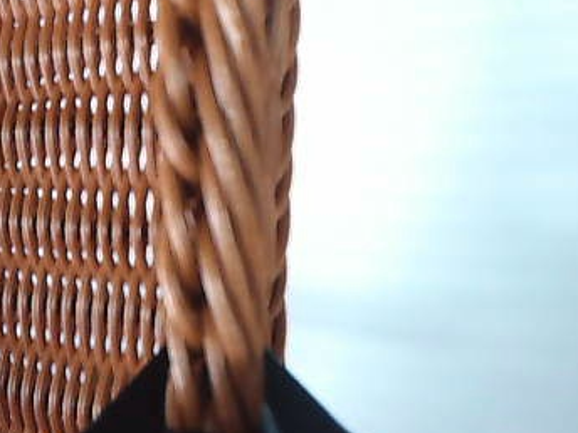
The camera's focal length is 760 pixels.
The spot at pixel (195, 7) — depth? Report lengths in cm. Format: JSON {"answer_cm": 9.8}
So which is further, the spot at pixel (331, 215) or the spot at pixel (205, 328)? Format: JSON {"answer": "spot at pixel (331, 215)"}
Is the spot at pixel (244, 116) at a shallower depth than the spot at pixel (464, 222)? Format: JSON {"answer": true}
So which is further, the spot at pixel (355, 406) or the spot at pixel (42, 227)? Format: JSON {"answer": "spot at pixel (355, 406)"}
